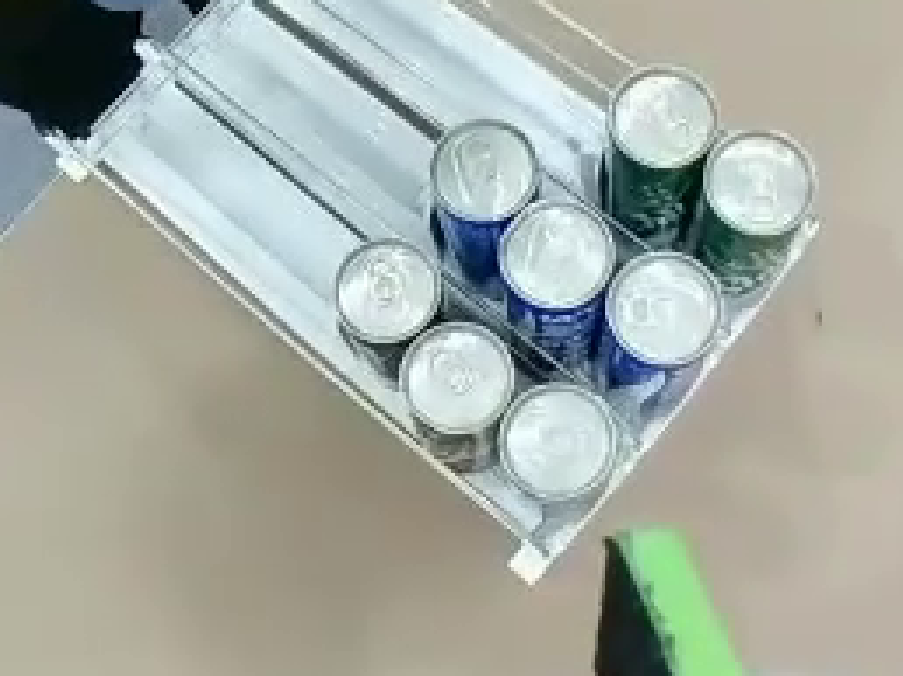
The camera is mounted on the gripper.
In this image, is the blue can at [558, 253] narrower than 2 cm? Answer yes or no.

no

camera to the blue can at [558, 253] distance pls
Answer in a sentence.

The distance between the lens and the blue can at [558, 253] is 551 mm.

